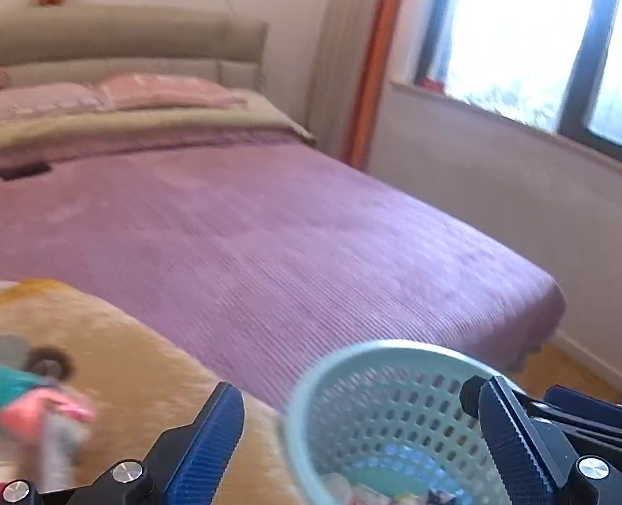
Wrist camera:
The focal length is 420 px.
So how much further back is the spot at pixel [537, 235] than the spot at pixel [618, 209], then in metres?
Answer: 0.33 m
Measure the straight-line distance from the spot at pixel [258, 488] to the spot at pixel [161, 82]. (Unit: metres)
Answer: 1.80 m
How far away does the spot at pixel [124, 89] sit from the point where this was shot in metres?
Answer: 1.54 m
